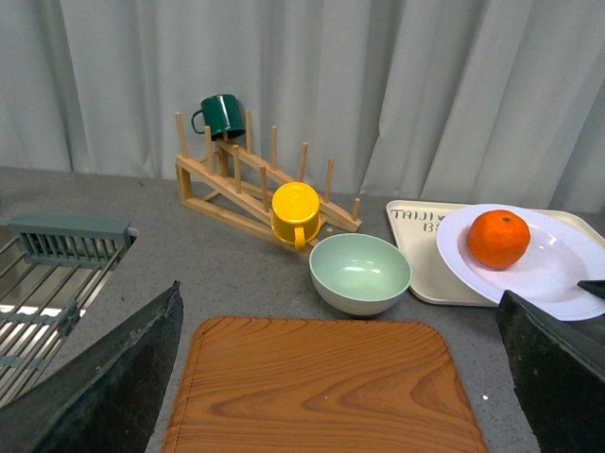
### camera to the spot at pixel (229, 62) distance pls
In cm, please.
66.5 cm

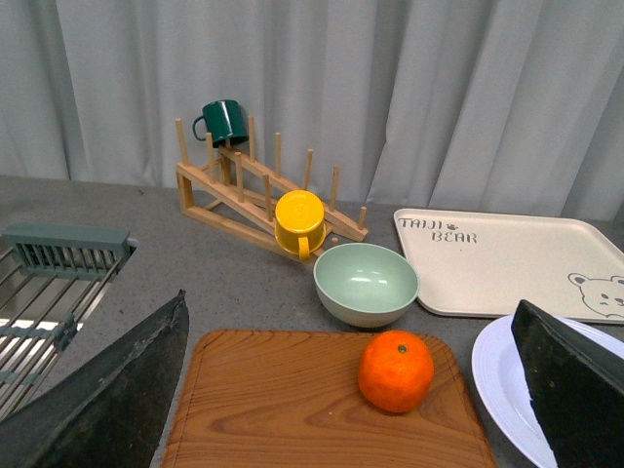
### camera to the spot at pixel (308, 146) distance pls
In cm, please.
72.7 cm

